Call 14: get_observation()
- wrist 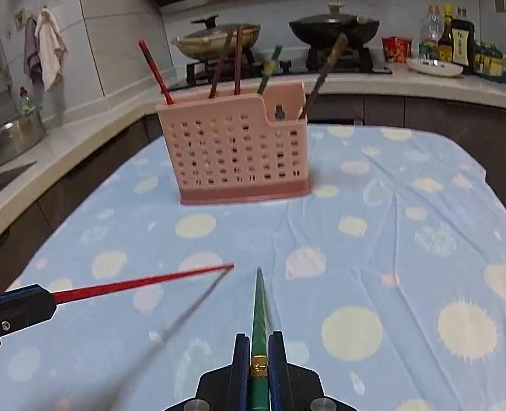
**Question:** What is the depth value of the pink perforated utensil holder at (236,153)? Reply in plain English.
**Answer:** In this image, the depth of the pink perforated utensil holder at (236,153) is roughly 410 millimeters.

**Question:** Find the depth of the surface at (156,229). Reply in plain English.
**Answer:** From where the picture was taken, the surface at (156,229) is about 414 millimeters away.

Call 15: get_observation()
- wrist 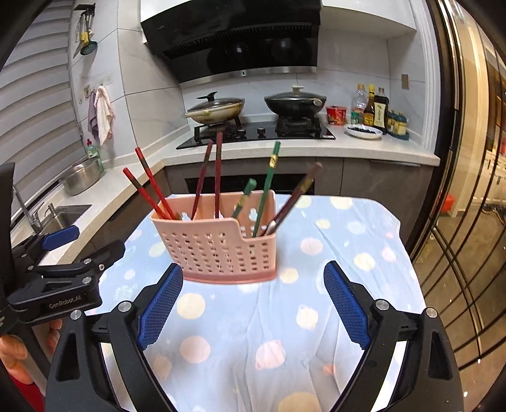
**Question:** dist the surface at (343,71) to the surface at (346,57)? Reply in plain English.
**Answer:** Measured point to point, the surface at (343,71) and the surface at (346,57) are 107 millimeters apart.

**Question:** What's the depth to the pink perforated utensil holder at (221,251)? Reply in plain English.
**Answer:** The z-distance from the camera to the pink perforated utensil holder at (221,251) is 284 millimeters.

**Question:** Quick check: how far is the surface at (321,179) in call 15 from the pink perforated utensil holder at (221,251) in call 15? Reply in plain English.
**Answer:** The straight-line distance between the surface at (321,179) in call 15 and the pink perforated utensil holder at (221,251) in call 15 is 629 millimeters.

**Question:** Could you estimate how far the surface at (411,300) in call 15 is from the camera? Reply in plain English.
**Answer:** The range from the camera to the surface at (411,300) in call 15 is 239 millimeters.

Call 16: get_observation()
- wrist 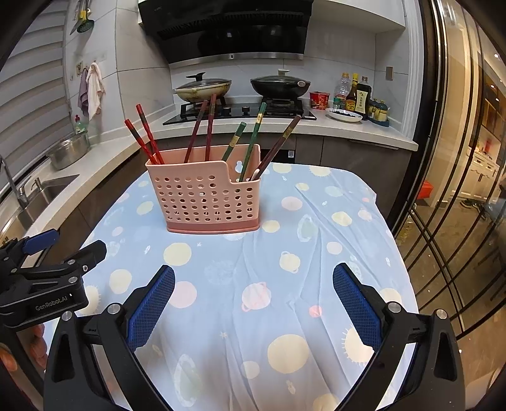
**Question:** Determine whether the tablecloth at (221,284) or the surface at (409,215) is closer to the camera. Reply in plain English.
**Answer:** From the camera's viewpoint, the closer of the tablecloth at (221,284) and the surface at (409,215) is the tablecloth at (221,284).

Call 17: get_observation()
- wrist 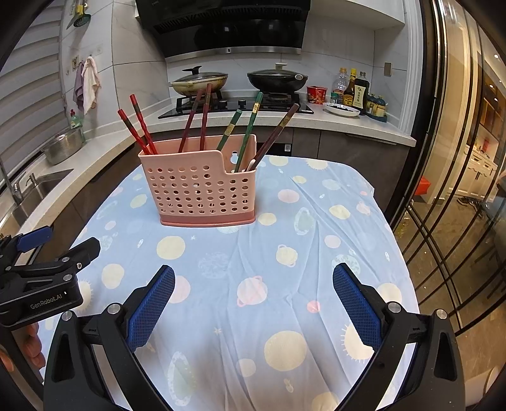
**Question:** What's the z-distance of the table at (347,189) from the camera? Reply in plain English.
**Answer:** Measured from the camera, the table at (347,189) is 441 millimeters away.

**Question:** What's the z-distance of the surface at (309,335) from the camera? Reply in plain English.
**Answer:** The distance from the camera to the surface at (309,335) is 204 millimeters.

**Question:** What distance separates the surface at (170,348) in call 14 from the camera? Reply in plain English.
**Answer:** The distance from the camera to the surface at (170,348) in call 14 is 253 millimeters.

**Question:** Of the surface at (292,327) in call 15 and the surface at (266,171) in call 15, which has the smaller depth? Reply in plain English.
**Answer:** From the camera's viewpoint, the closer of the surface at (292,327) in call 15 and the surface at (266,171) in call 15 is the surface at (292,327) in call 15.

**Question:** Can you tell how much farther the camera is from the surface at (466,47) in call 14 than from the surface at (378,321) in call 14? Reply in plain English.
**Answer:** The extra depth of the surface at (466,47) in call 14 over the surface at (378,321) in call 14 is 641 millimeters.

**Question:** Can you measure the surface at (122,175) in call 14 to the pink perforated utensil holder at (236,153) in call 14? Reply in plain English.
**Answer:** The real-world distance between the surface at (122,175) in call 14 and the pink perforated utensil holder at (236,153) in call 14 is approximately 305 millimeters.

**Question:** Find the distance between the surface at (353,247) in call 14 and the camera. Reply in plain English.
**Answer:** The distance from the camera to the surface at (353,247) in call 14 is 332 millimeters.

